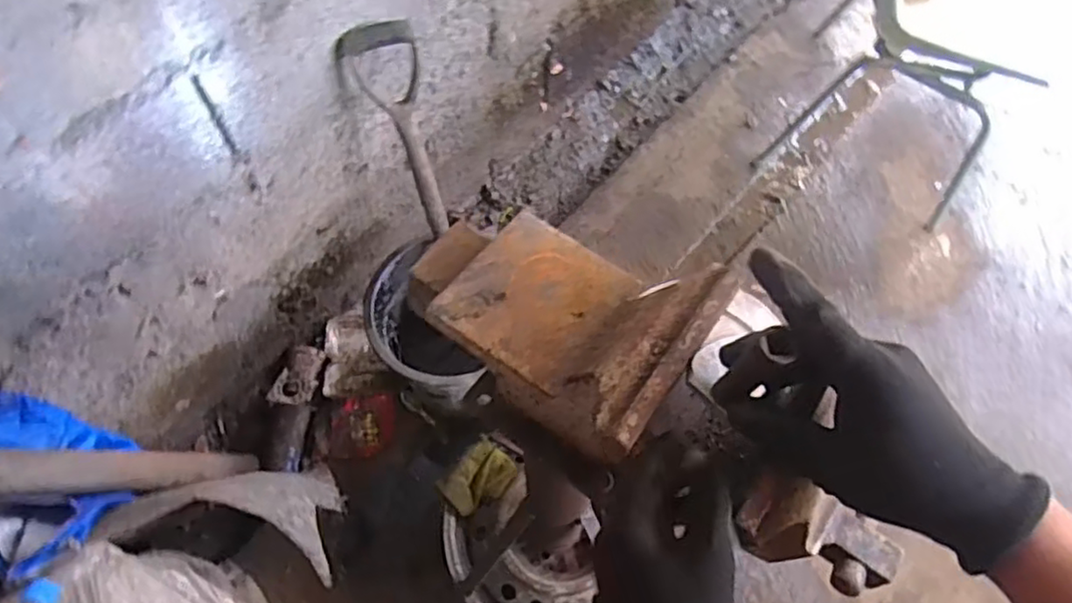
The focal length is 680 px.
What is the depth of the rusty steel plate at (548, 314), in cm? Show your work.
Edge pixels: (473, 258), (599, 345)
True size across the line of sight ≈ 11.0 cm
Apparent size = sqrt((599 - 473)^2 + (345 - 258)^2) = 153 px
Depth = focal length * true size / apparent size = 680 * 11.0 / 153 = 48.9 cm
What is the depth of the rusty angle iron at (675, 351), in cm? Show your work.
Edge pixels: (724, 265), (604, 447)
True size across the line of sight ≈ 14.3 cm
Apparent size = sqrt((724 - 604)^2 + (447 - 265)^2) = 218 px
Depth = focal length * true size / apparent size = 680 * 14.3 / 218 = 44.6 cm
